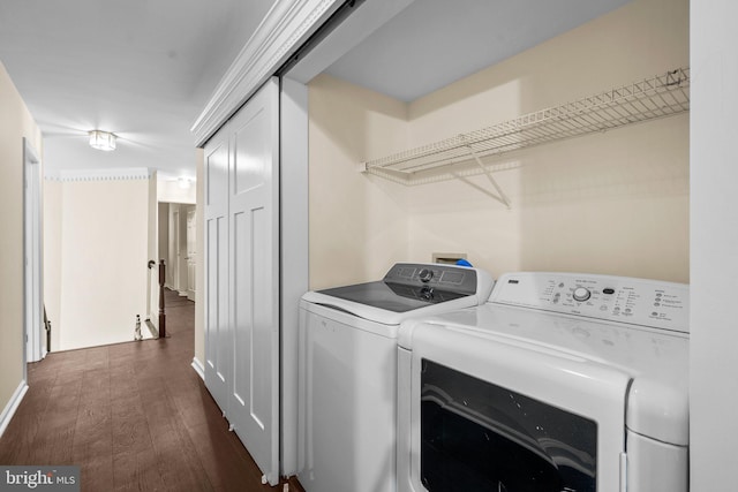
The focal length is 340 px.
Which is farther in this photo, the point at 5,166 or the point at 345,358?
the point at 5,166

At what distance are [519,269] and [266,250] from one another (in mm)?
1209

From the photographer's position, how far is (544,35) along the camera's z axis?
4.87ft

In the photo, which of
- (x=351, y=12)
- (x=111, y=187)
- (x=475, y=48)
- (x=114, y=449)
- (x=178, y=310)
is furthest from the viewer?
(x=178, y=310)

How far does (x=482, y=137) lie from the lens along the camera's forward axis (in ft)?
5.18

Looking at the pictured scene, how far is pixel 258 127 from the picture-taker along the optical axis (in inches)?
68.9

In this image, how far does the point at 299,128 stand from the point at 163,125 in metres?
1.90

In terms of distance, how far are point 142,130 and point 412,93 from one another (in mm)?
2473

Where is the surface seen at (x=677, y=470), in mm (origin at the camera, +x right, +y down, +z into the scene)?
(519, 378, 577)

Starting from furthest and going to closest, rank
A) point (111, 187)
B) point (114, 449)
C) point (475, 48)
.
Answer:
point (111, 187) → point (114, 449) → point (475, 48)

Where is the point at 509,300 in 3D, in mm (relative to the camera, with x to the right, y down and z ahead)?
(555, 215, 1359)

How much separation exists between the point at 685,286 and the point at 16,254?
12.2 feet

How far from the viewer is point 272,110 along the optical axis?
5.30 feet

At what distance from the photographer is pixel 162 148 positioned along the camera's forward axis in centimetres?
362

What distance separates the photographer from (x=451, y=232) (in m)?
1.92

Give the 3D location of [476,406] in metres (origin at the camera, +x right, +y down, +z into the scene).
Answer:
(0.27, 0.40, 0.86)

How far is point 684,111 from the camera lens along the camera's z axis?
114cm

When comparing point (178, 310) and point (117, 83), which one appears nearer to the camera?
point (117, 83)

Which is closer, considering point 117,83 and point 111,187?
point 117,83

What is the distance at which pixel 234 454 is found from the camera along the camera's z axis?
74.6 inches

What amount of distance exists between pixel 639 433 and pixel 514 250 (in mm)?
1108

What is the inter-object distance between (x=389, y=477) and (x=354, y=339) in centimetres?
45

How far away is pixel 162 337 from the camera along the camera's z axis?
161 inches
